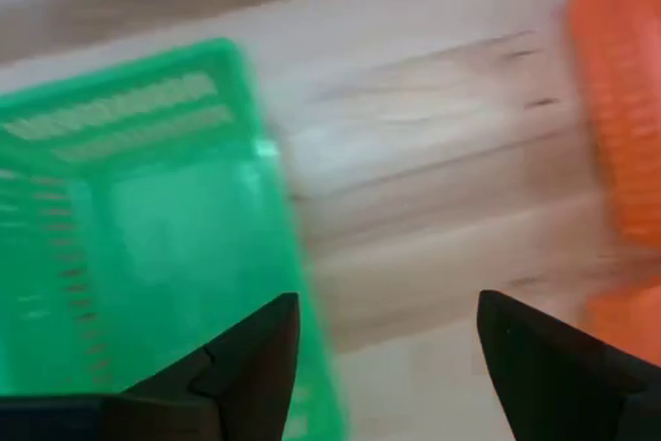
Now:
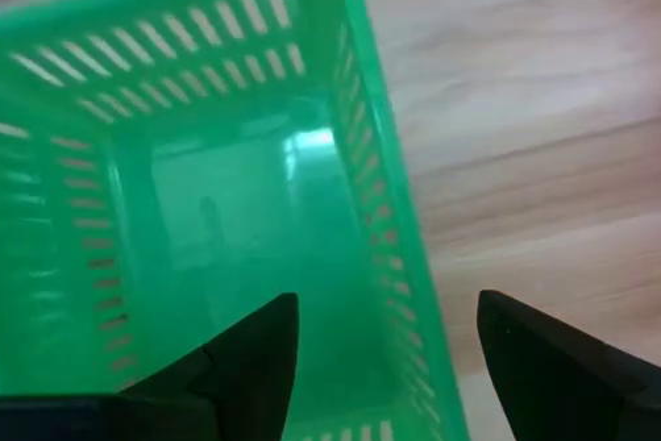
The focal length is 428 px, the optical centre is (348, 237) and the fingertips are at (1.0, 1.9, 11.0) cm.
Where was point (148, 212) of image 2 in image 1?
[113, 230]
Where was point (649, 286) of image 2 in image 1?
[493, 272]
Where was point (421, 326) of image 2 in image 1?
[306, 317]
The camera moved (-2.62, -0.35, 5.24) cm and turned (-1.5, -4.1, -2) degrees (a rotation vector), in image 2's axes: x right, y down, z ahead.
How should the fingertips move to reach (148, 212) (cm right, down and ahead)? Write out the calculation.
Match in image 1: (113, 230)
Lens distortion: small
Corrected for the turn = (113, 230) rotated by (1.5, 4.1, 2) degrees = (152, 212)
Shift in x = 152 - 148 = 4 px, too small to triangulate
Estimated depth ≈ 17.8 cm
Right of the camera = (x - centre x) * depth / focal length = (148 - 348) * 17.8 / 428 = -8.3 cm
Down from the camera = (y - centre y) * depth / focal length = (212 - 237) * 17.8 / 428 = -1.0 cm
Offset = (right, down, depth) - fingertips = (-8.3, -1.0, 17.8) - (1.0, 1.9, 11.0) = (-9.3, -2.9, 6.8) cm
If I closed now, would that point be between the fingertips? no
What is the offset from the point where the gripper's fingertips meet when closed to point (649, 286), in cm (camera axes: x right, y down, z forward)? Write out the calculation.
Match in image 1: (493, 272)
Lens distortion: small
Corrected for the turn = (493, 272) rotated by (1.5, 4.1, 2) degrees = (527, 267)
Shift in x = 527 - 649 = -122 px
Pixels from centre = 527 - 348 = 179 px
Depth = (focal length * move right - pixels from centre * move ahead) / shift = (428 * (-2.62) - 179 * 5.24) / (-122) = (-1121.36 - 937.96) / (-122) = -2059.32 / (-122) = 16.9 cm
Right of the camera ≈ 12.1 cm
Down from the camera ≈ 2.0 cm
Offset = (right, down, depth) - fingertips = (12.1, 2.0, 16.9) - (1.0, 1.9, 11.0) = (11.1, 0.1, 5.9) cm
If I closed now, would that point be between the fingertips? no
